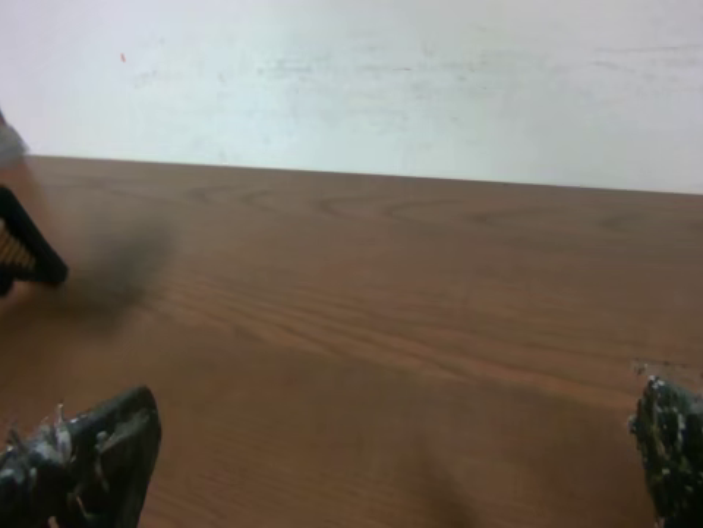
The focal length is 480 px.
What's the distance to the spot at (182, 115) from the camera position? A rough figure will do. 0.74 meters.
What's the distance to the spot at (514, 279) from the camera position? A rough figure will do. 0.41 meters.
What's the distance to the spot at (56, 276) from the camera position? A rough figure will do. 0.38 meters.
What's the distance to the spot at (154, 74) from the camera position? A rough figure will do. 0.73 meters.
